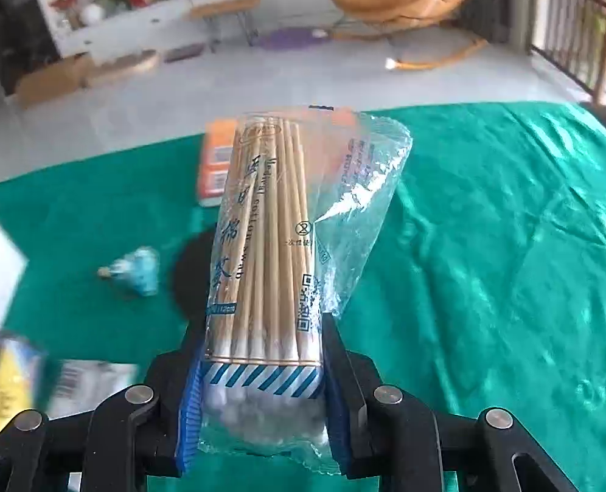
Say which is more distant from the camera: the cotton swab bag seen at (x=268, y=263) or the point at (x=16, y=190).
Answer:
point at (x=16, y=190)
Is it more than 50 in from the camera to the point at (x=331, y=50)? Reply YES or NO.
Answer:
YES
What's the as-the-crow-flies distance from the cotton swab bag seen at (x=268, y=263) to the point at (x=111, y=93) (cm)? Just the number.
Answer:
251.3
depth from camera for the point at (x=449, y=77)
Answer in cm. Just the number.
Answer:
169.8
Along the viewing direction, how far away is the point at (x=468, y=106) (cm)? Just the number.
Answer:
53.8
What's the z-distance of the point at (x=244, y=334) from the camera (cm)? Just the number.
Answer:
9.9
